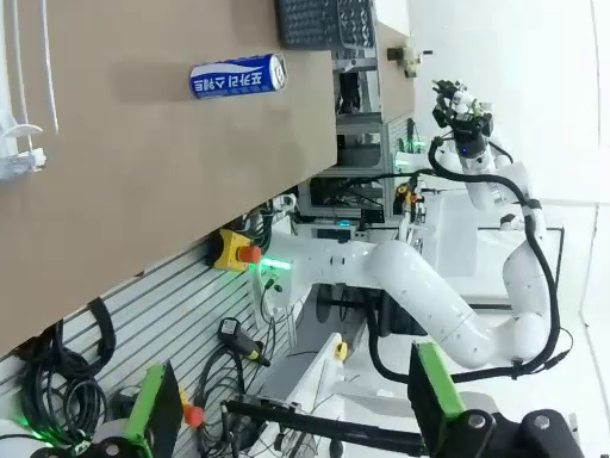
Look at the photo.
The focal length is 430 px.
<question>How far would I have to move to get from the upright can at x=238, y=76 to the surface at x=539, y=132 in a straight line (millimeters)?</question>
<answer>4488 millimeters.</answer>
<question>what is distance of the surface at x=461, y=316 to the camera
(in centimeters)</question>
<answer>89.2 centimeters.</answer>
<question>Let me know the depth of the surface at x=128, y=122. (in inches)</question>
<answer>18.9 inches.</answer>
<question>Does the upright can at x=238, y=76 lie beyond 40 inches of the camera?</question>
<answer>No.</answer>
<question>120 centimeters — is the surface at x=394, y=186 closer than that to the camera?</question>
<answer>No.</answer>
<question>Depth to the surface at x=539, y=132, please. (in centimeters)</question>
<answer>410.6 centimeters.</answer>
